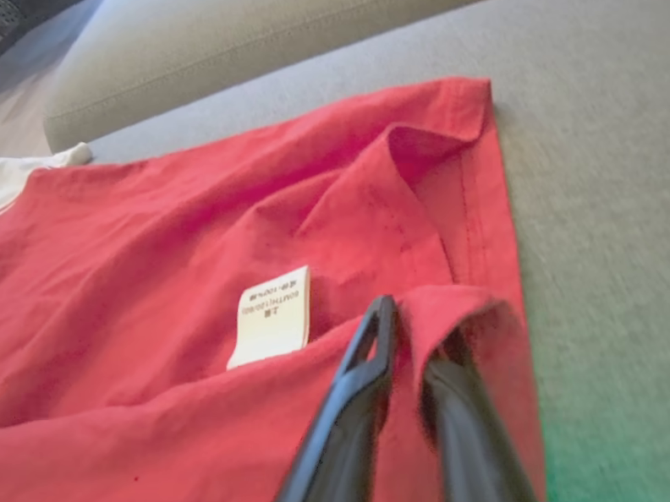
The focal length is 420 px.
what's the real distance point <325, 113> to point <644, 286>
Answer: 13.8 cm.
What's the depth to point <1, 478>?
Answer: 14.2 cm.
what is distance of point <620, 217> to the camera
Answer: 12.7 cm.
Could you estimate how far point <665, 182> is from the camera?
Answer: 12.8 cm.
Point <325, 113> vs point <644, 286>, which is nearer the lens?
Answer: Point <644, 286>.
Compared with point <589, 192>, is point <594, 70> farther from the camera?
Answer: Yes.
